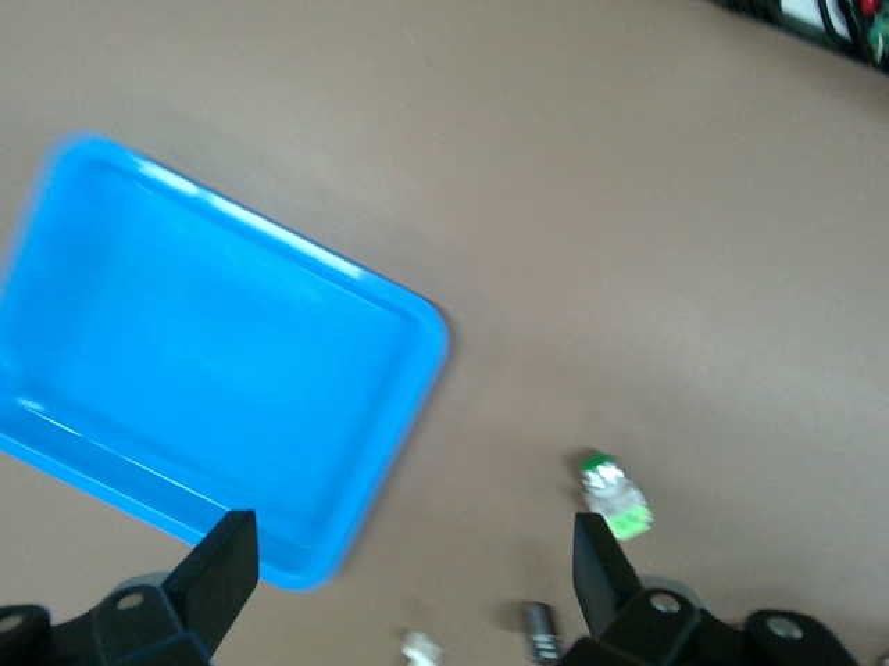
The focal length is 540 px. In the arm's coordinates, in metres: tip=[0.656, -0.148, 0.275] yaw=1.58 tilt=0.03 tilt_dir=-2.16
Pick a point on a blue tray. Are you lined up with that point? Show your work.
Blue tray: pixel (209, 375)
Going straight down, the gripper lands at: (444, 390)
Gap right in the picture ~ -0.196 m
Gap up in the picture ~ 0.015 m
Picture right, in the arm's axes = (cos(yaw), sin(yaw)) = (cos(1.58), sin(1.58)) = (-0.009, 1.000)
Picture up, in the arm's axes = (-sin(yaw), cos(yaw)) = (-1.000, -0.009)
Move = gap right * picture right + gap up * picture up = -0.196 * (-0.009, 1.000) + 0.015 * (-1.000, -0.009) = (-0.013, -0.196) m
Target = tip + move = (0.656, -0.148) + (-0.013, -0.196) = (0.643, -0.344) m
Distance to move = sqrt((-0.013)**2 + (-0.196)**2) = 0.196 m
Lined up (within 0.02 m)? 0.196 >= 0.02, so no
